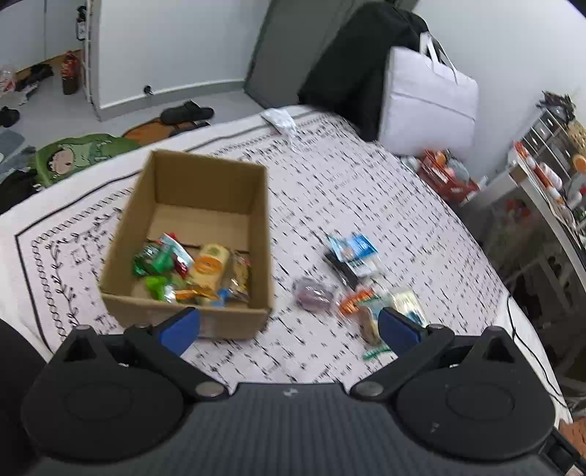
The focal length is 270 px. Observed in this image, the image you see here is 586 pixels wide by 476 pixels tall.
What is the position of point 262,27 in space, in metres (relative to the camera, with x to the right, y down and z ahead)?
(-0.153, -1.240, 1.189)

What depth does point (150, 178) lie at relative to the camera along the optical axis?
0.305 meters

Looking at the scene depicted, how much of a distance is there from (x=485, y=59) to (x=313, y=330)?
3.394ft

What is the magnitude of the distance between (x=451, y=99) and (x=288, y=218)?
0.593 m

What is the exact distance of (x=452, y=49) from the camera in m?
0.667

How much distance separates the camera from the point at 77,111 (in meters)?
0.990

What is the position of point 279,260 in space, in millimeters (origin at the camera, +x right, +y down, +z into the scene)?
(-13, 22, 372)

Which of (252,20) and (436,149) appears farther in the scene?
(252,20)

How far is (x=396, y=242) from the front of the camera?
46.1 cm

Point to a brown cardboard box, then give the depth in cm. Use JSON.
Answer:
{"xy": [190, 233], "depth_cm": 34.7}

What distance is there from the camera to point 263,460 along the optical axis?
0.039 m

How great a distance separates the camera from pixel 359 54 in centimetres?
51.5

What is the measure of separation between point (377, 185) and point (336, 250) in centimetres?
23.3

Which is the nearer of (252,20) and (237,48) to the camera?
(252,20)

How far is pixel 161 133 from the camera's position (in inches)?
42.04

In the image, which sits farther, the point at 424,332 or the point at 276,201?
the point at 276,201

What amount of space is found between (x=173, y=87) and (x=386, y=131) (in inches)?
46.40

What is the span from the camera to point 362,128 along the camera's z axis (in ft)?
1.971
